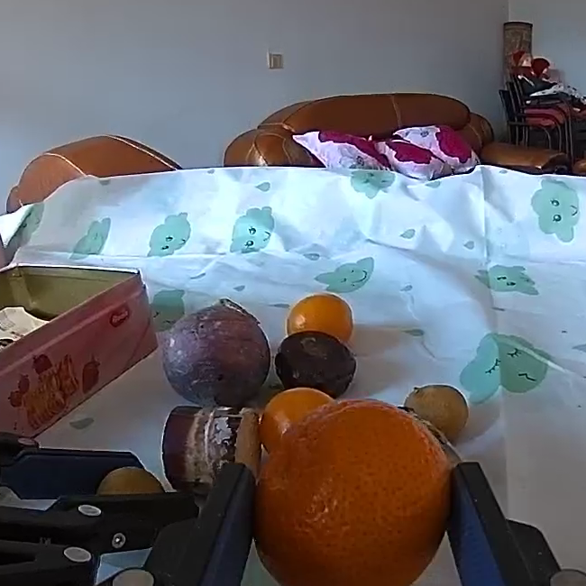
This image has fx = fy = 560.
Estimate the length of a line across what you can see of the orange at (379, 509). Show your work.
Real size ≈ 3.8 cm
Edges: (258, 489), (445, 520)
Size in pixels = √((445 - 258)² + (520 - 489)²) = 190 px
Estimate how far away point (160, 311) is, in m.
0.38
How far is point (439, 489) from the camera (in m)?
0.11
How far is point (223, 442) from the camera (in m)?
0.19
